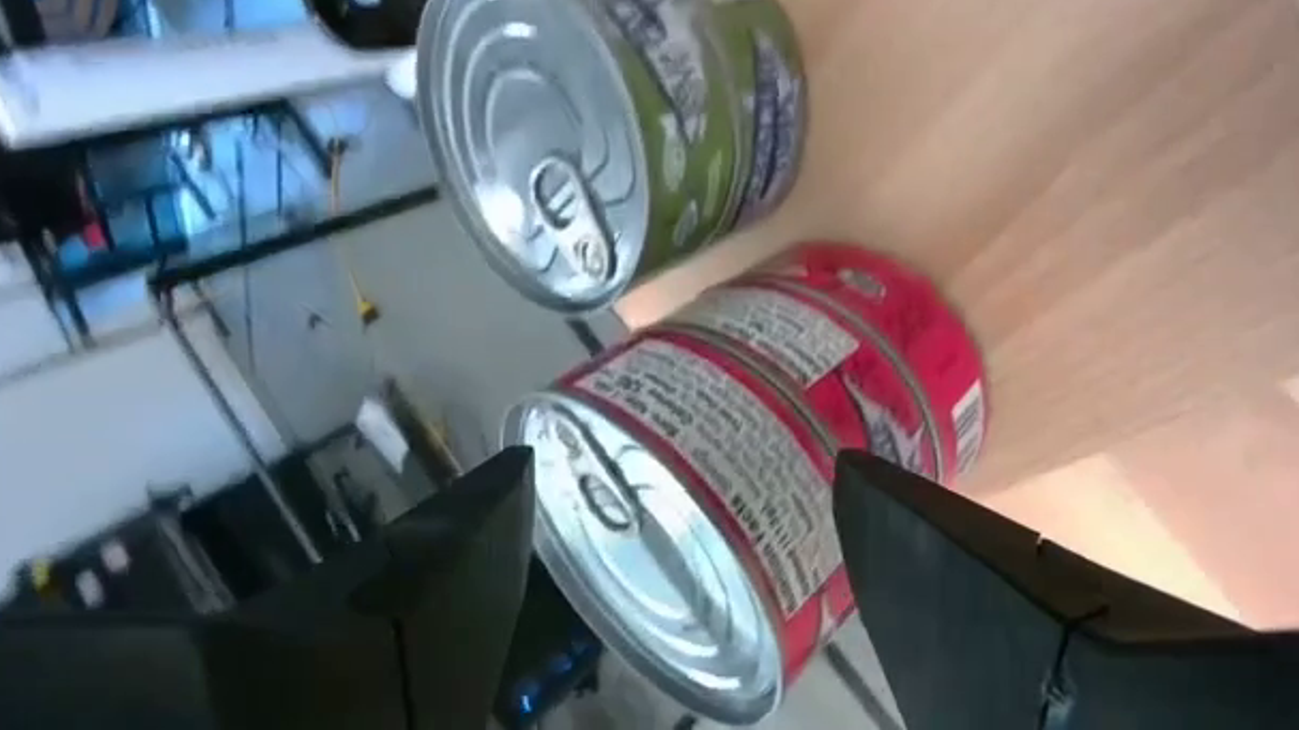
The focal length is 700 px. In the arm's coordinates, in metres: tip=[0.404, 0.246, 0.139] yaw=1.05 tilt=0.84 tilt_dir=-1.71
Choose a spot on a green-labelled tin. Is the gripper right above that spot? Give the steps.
Green-labelled tin: at (623, 118)
Going straight down, the gripper lands at: (973, 255)
Gap right in the image: about -0.057 m
Gap up in the image: about 0.034 m
Image right, in the arm's axes = (cos(yaw), sin(yaw)) = (cos(1.05), sin(1.05)) = (0.498, 0.867)
Image up, in the arm's axes = (-sin(yaw), cos(yaw)) = (-0.867, 0.498)
Move = gap right * image right + gap up * image up = -0.057 * (0.498, 0.867) + 0.034 * (-0.867, 0.498) = (-0.058, -0.032) m
New position = tip + move = (0.404, 0.246) + (-0.058, -0.032) = (0.346, 0.214) m
Distance to move = sqrt((-0.058)^2 + (-0.032)^2) = 0.066 m
Lined up (within 0.02 m)? 0.066 >= 0.02, so no
